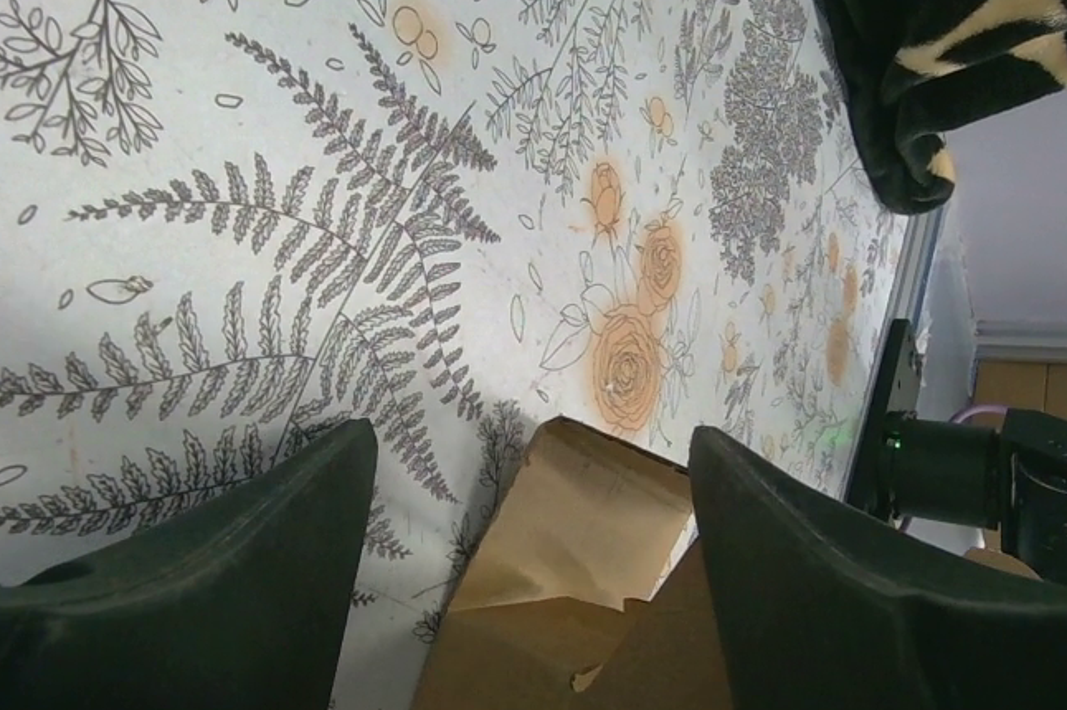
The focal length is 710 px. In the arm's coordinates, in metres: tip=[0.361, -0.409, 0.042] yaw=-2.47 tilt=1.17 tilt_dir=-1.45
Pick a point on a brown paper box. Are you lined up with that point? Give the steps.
Brown paper box: at (557, 623)
Where the gripper would land, going straight down: (430, 427)
Offset right in the picture ≈ 0.027 m
Offset up in the picture ≈ -0.050 m
Picture right, in the arm's axes = (cos(yaw), sin(yaw)) = (cos(-2.47), sin(-2.47)) = (-0.783, -0.622)
Picture up, in the arm's axes = (-sin(yaw), cos(yaw)) = (0.622, -0.783)
Move = offset right × picture right + offset up × picture up = 0.027 × (-0.783, -0.622) + (-0.050) × (0.622, -0.783) = (-0.052, 0.022) m
Goal = tip + move = (0.361, -0.409) + (-0.052, 0.022) = (0.309, -0.387) m
Distance to move = √((-0.052)² + 0.022²) = 0.056 m
Lined up (within 0.02 m)? 0.056 ≥ 0.02, so no
